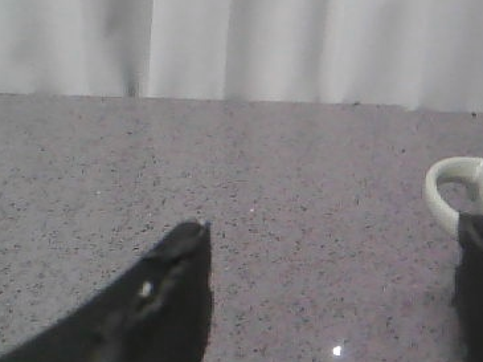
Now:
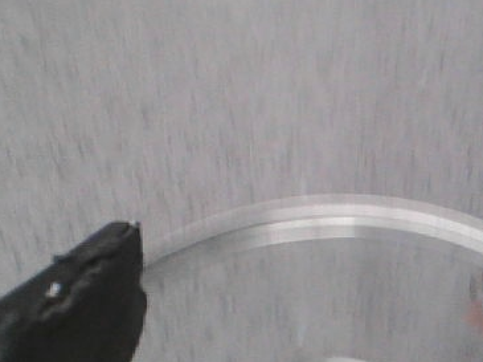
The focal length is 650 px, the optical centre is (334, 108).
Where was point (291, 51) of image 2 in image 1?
[44, 209]
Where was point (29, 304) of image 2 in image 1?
on the gripper
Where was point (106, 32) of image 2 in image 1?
out of view
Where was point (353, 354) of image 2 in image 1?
out of view
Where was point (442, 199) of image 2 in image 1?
hidden
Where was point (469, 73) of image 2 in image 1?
[185, 212]
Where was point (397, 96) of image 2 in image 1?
[130, 234]
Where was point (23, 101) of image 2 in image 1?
out of view
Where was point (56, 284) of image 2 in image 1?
on the gripper
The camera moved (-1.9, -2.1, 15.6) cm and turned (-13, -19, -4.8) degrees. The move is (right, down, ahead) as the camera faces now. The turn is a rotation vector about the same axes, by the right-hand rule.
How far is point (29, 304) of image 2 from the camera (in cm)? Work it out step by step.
Same point in image 1: it moves with the camera, so can't triangulate
Estimated depth ≈ 8.2 cm
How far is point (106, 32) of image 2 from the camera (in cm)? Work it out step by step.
Same point in image 1: out of view, so can't triangulate
Estimated depth ≈ 40.3 cm
